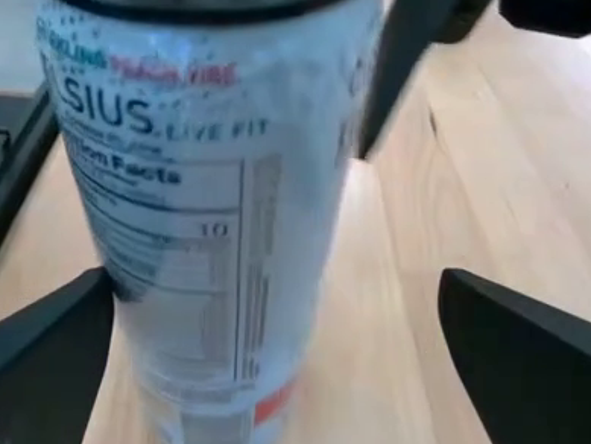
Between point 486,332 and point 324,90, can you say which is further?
point 486,332

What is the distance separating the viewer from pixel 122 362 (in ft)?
0.620

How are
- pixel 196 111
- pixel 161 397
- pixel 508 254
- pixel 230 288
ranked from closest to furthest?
pixel 196 111 < pixel 230 288 < pixel 161 397 < pixel 508 254

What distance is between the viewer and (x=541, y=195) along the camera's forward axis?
28.6 cm

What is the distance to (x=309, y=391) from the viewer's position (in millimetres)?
191

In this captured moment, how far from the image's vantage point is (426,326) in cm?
21.8

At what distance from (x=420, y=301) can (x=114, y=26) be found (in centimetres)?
19.3

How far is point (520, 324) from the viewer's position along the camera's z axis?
0.285 feet

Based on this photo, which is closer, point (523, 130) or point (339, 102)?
point (339, 102)

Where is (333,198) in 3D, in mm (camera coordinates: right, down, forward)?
(7, -4, 93)

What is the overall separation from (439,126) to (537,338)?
0.259 m

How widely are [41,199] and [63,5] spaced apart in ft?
0.693

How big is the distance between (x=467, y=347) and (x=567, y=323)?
0.021 metres

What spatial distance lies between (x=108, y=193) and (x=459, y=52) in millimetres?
379

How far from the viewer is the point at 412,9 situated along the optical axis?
0.141 metres

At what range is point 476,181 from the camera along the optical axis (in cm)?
28.9

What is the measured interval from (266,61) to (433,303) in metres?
0.184

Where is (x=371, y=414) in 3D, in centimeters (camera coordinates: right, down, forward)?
(2.7, 7.1, 18.8)

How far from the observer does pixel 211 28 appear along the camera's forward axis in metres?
0.059

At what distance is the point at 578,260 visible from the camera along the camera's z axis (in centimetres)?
25.4

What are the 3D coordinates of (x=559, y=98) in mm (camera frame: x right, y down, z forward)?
(179, -85, 362)

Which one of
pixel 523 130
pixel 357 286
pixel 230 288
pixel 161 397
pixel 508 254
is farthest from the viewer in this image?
pixel 523 130
